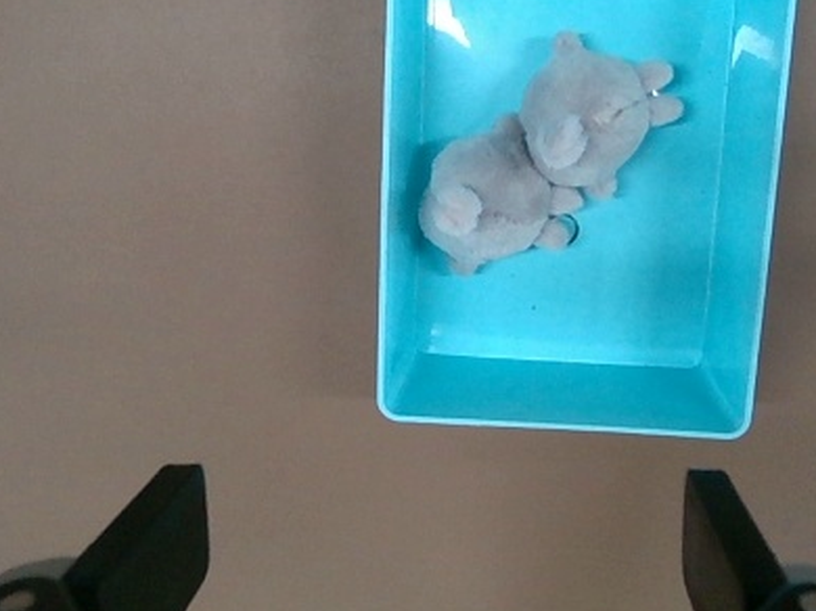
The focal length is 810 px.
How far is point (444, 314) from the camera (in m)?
0.620
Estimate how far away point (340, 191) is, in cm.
60.6
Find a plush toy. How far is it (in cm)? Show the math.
Position in the image: (588, 105)
Endpoints: (574, 186), (619, 60)
Apparent size = sqrt((619 - 574)^2 + (186 - 60)^2) = 134 px
Actual size: about 8.7 cm
Depth = focal length * actual size / apparent size = 810 * 8.7 / 134 = 52.6 cm
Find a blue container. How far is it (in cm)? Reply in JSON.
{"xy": [626, 331], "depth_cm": 61.8}
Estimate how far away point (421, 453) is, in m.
0.640
